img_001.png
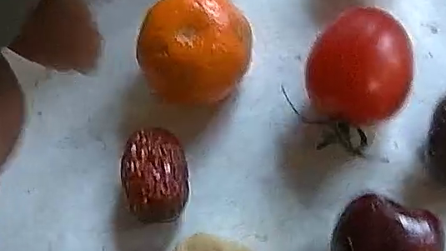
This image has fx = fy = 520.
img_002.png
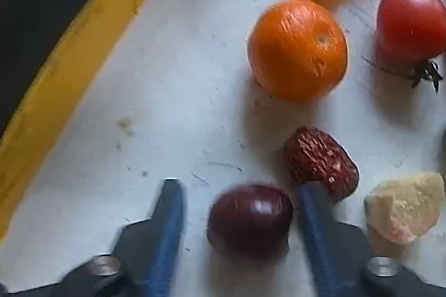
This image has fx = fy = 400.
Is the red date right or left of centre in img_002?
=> Right.
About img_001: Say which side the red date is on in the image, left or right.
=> Left.
